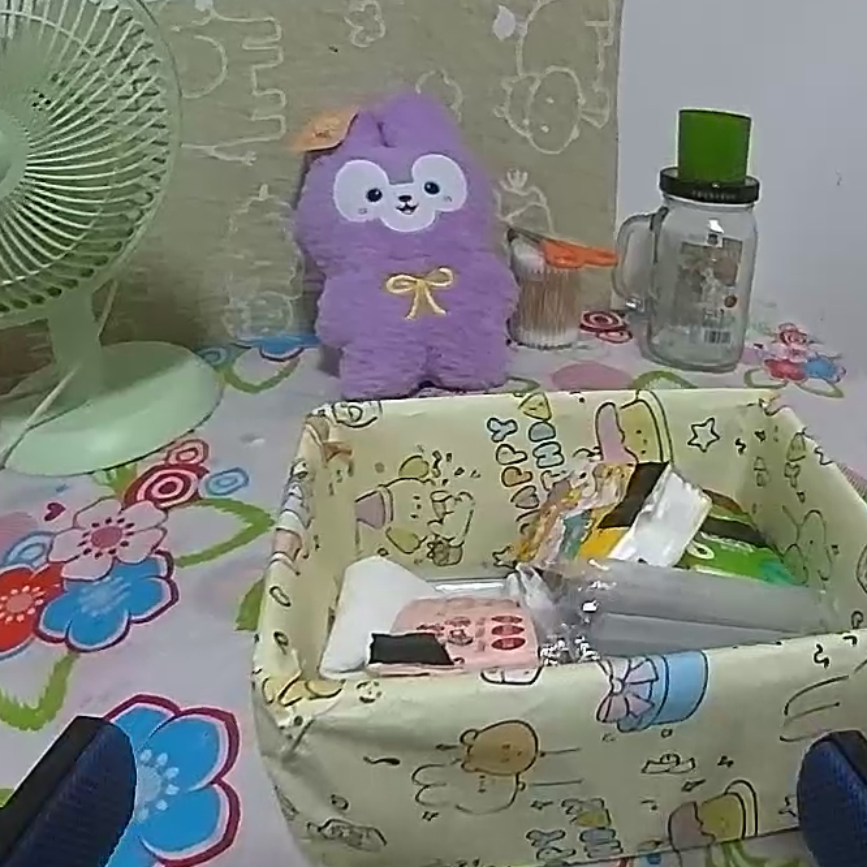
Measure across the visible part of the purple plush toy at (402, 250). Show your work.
Real size ≈ 13.2 cm
Edges: (312, 270), (501, 229)
Size in the image = √((501 − 312)² + (270 − 229)²) = 193 px
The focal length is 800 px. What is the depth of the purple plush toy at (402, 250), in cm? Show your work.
Distance from the camera = focal length × real size ÷ size in the image = 800 × 13.2 ÷ 193 = 54.7 cm
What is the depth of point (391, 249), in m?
0.50
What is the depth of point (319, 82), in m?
0.53
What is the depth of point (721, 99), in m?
0.58
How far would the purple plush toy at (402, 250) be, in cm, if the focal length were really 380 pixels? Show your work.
Distance from the camera = focal length × real size ÷ size in the image = 380 × 13.2 ÷ 193 = 26.0 cm
